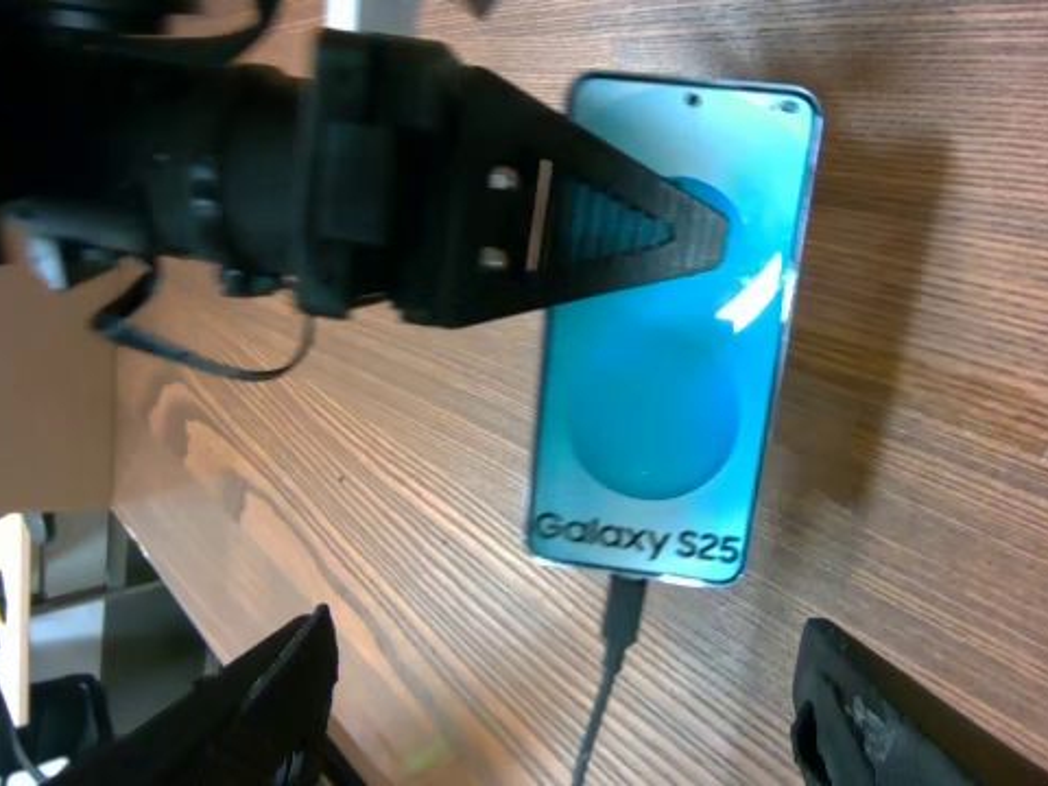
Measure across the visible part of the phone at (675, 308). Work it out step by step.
Real size ≈ 13.9 cm
Endpoints: (649, 576), (697, 83)
Size in the image = √((697 − 649)² + (576 − 83)²) = 495 px
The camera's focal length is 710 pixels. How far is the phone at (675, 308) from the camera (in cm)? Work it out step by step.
Depth = focal length × real size / size in the image = 710 × 13.9 / 495 = 19.9 cm
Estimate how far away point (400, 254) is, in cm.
17.3
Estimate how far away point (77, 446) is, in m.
0.753
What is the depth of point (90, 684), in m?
2.075
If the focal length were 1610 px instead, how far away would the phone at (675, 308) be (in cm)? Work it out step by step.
Depth = focal length × real size / size in the image = 1610 × 13.9 / 495 = 45.2 cm
